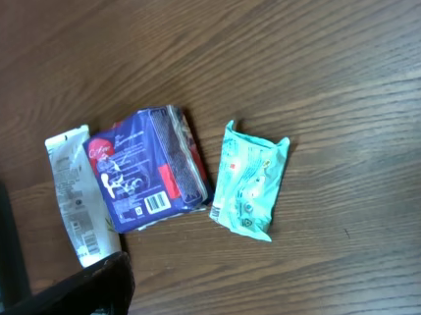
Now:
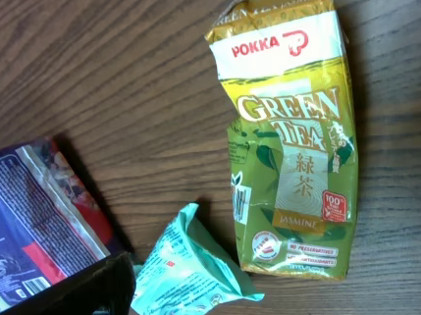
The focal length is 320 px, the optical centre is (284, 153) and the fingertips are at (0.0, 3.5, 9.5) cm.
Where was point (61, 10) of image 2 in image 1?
[208, 29]
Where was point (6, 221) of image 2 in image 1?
[154, 147]
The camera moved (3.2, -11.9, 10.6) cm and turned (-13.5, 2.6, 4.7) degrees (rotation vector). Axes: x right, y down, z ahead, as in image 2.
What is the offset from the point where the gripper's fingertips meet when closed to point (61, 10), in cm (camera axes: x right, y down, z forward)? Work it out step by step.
Same point in image 1: (208, 29)
Lens distortion: small
With the camera's turn undone = (208, 29) rotated by (13.5, -2.6, -4.7) degrees = (166, -62)
Disparity in x = 166 - 61 = 105 px
Pixels from centre = 166 - 284 = -118 px
Depth = (focal length * move right - pixels from centre * move ahead) / disparity = (320 * 3.2 - (-118) * 10.6) / 105 = (1024 - (-1250.8)) / 105 = 2274.8 / 105 = 21.7 cm
Right of the camera ~ -15.4 cm
Down from the camera ~ -9.8 cm
Offset = (right, down, depth) - fingertips = (-15.4, -9.8, 21.7) - (0.0, 3.5, 9.5) = (-15.4, -13.3, 12.2) cm
Would closing now pinch that exact spot? no
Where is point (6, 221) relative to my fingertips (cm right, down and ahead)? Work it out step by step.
Same point in image 1: (154, 147)
Lens distortion: small
With the camera's turn undone = (154, 147) rotated by (13.5, -2.6, -4.7) degrees = (129, 81)
Disparity in y = 81 - 221 = -140 px
Pixels from centre = 81 - 153 = -72 px
Depth = (focal length * move down - pixels from centre * move ahead) / disparity = (320 * (-11.9) - (-72) * 10.6) / (-140) = (-3808 - (-763.2)) / (-140) = -3044.8 / (-140) = 21.7 cm
Right of the camera ~ -19.2 cm
Down from the camera ~ 4.7 cm
Offset = (right, down, depth) - fingertips = (-19.2, 4.7, 21.7) - (0.0, 3.5, 9.5) = (-19.2, 1.2, 12.2) cm
Would closing now pinch that exact spot? no
